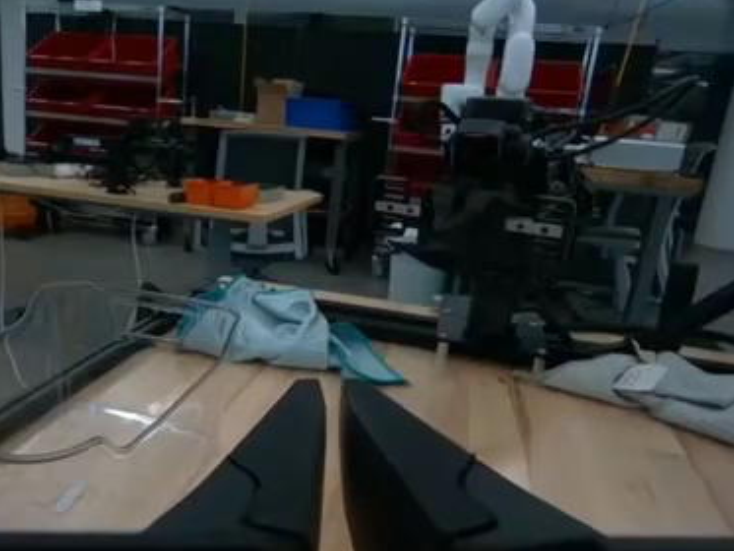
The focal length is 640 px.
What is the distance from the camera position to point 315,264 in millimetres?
4208

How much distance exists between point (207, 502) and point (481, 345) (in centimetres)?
73.0

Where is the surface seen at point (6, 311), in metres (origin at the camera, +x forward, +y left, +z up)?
(2.964, 1.796, -0.179)

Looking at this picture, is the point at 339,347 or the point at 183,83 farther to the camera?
the point at 183,83

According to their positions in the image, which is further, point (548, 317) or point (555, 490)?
point (548, 317)

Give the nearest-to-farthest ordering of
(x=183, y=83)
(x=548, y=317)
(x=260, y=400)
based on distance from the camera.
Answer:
(x=260, y=400)
(x=548, y=317)
(x=183, y=83)

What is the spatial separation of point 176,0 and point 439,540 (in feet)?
18.67

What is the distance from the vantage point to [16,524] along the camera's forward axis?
362 millimetres

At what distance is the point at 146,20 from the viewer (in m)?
5.00

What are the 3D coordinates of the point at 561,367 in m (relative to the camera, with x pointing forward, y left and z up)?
(0.722, -0.209, -0.101)

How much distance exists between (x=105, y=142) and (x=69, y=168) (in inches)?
13.78

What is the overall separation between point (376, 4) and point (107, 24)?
7.043 ft

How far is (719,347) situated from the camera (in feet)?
2.94

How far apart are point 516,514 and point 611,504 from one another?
1.593 feet

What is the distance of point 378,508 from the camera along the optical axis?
0.261 feet

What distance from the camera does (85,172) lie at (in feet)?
7.88

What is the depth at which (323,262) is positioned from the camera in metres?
4.29

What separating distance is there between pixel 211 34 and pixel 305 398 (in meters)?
5.30

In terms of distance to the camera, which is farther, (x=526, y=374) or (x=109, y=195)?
(x=109, y=195)

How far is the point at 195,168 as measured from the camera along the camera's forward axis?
2437 mm

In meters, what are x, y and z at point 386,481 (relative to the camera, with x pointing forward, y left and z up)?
(0.076, -0.002, -0.025)

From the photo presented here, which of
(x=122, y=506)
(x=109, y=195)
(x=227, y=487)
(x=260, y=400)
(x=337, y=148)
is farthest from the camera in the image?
(x=337, y=148)

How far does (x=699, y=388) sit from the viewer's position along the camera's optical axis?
672 millimetres
